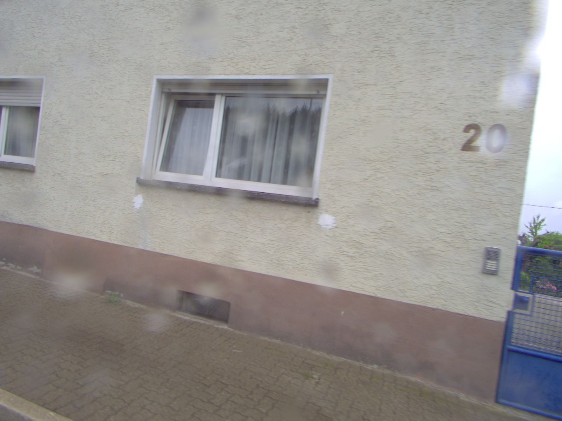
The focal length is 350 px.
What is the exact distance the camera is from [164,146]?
195 inches

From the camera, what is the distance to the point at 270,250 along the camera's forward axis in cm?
409

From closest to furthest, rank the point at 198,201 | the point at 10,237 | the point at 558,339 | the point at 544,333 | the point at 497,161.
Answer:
1. the point at 497,161
2. the point at 198,201
3. the point at 10,237
4. the point at 558,339
5. the point at 544,333

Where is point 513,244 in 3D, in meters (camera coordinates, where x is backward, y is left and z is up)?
(-3.40, -2.22, -0.31)

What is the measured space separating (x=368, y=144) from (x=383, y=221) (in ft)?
2.73

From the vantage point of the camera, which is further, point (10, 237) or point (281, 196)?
point (10, 237)

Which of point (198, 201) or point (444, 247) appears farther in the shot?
point (198, 201)

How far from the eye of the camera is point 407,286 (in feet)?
11.9

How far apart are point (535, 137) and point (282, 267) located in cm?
274

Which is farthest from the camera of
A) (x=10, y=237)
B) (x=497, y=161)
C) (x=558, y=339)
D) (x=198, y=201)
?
(x=558, y=339)

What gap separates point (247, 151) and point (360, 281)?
2.29 metres

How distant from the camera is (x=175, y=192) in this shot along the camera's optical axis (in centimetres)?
453

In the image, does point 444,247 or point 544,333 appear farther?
point 544,333

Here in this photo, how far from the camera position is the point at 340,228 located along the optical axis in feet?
12.8

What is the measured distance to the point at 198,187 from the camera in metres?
4.60

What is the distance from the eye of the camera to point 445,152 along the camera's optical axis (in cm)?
360

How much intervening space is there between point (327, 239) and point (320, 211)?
1.05 ft

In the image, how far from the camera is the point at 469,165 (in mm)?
3559

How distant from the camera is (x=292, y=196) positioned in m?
4.25

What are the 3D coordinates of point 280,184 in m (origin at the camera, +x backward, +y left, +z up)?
(-4.63, 0.01, 0.33)

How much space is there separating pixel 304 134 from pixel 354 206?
1.32 meters

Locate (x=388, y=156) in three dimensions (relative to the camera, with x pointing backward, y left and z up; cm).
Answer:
(-381, -116, 56)

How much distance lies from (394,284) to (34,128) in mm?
6493
